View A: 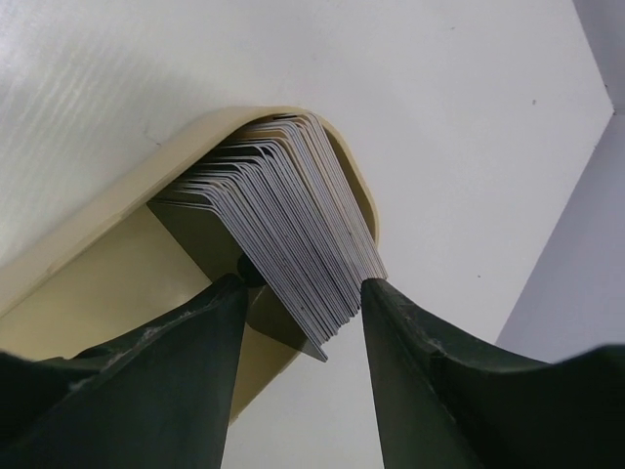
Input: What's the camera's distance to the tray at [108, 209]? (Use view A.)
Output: 5.3 in
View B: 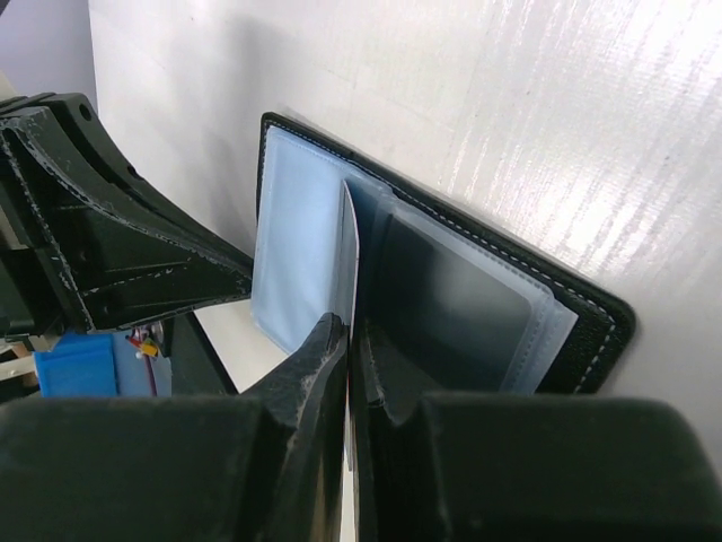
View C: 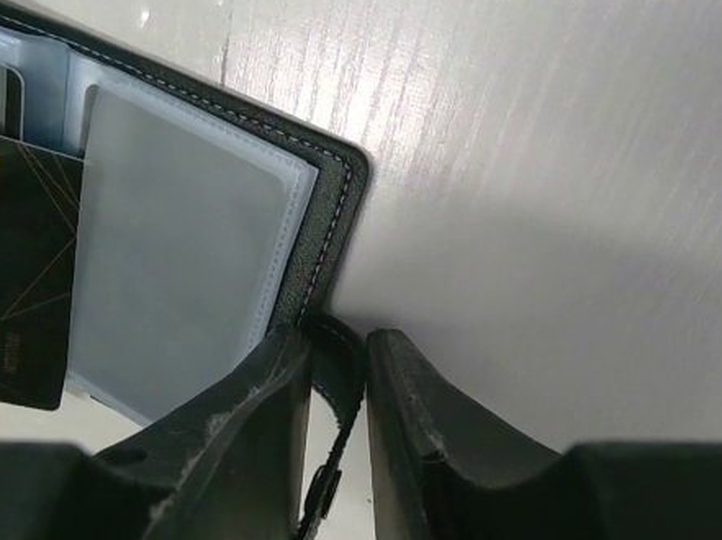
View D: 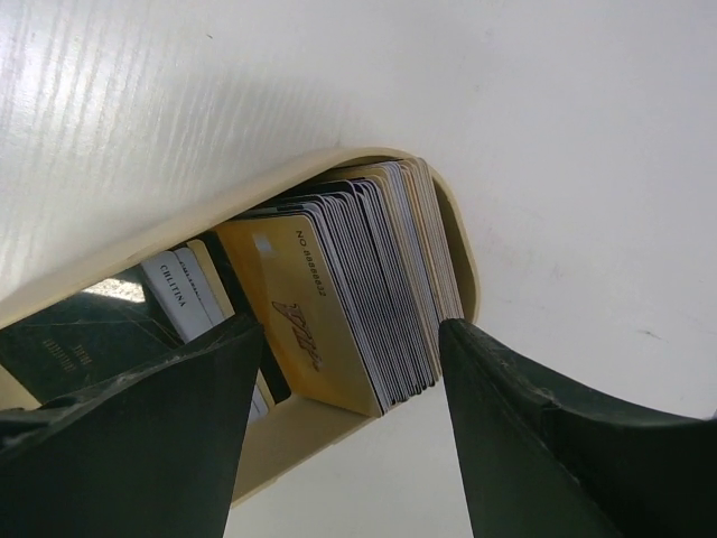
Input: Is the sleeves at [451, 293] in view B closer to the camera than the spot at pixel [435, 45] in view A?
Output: Yes
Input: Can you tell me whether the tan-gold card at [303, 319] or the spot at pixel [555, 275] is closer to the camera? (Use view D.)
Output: The tan-gold card at [303, 319]
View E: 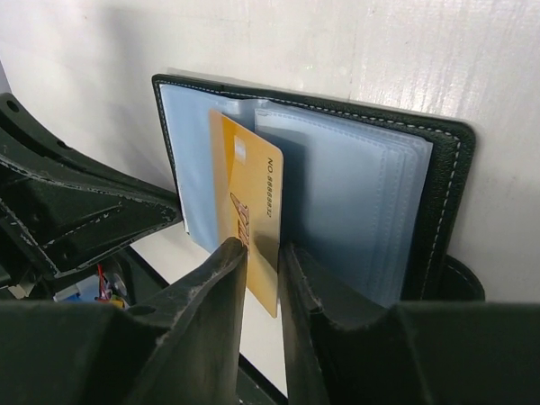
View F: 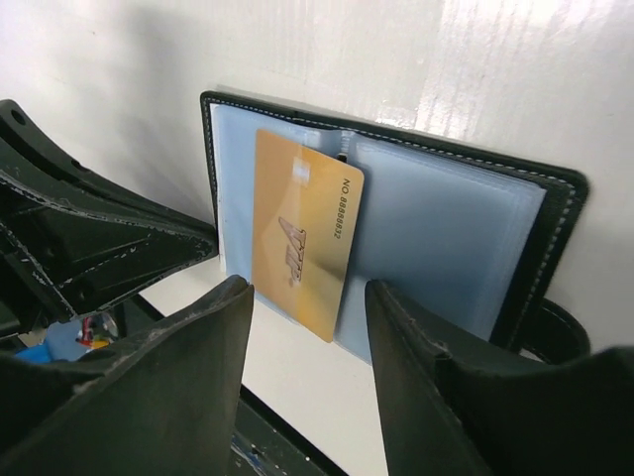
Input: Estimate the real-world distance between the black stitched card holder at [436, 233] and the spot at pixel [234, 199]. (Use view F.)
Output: 3.9 in
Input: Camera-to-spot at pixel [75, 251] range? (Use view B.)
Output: 7.3 in
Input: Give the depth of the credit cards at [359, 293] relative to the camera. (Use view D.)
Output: 5.6 in
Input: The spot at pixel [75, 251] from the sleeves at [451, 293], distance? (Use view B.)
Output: 6.3 in
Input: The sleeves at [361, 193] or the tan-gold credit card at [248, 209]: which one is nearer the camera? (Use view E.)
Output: The sleeves
